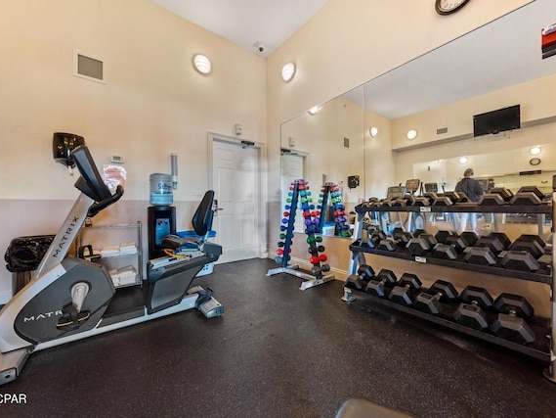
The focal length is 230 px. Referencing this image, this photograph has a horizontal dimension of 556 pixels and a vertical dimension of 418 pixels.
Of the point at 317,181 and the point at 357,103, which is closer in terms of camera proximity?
the point at 357,103

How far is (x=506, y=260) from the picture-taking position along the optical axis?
1560 millimetres

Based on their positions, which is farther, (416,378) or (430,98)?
(430,98)

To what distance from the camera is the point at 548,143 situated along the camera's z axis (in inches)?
70.6

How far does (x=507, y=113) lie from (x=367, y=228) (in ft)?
4.93

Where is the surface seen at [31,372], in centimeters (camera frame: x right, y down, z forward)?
(-152, 100, 133)

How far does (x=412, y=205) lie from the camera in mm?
2005

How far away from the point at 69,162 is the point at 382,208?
3.32 m

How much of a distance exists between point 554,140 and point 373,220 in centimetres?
146

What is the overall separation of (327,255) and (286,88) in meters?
2.89

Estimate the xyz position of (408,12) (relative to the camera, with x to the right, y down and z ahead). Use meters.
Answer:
(1.34, -2.03, 2.43)

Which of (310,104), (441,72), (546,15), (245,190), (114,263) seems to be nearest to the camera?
(546,15)

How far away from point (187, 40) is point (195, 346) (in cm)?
410

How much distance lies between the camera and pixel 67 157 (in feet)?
7.81

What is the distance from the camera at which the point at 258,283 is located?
9.73 feet

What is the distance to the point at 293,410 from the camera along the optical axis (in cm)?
114

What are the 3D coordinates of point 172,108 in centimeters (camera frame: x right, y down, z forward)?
(-158, -149, 331)

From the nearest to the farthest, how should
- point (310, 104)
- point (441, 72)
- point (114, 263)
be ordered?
point (441, 72) < point (114, 263) < point (310, 104)

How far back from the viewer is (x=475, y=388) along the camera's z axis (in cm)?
133

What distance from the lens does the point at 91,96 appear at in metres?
2.69

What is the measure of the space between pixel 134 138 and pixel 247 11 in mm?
2464

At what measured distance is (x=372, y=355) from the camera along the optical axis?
1585mm

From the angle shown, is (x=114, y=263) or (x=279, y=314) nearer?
(x=279, y=314)
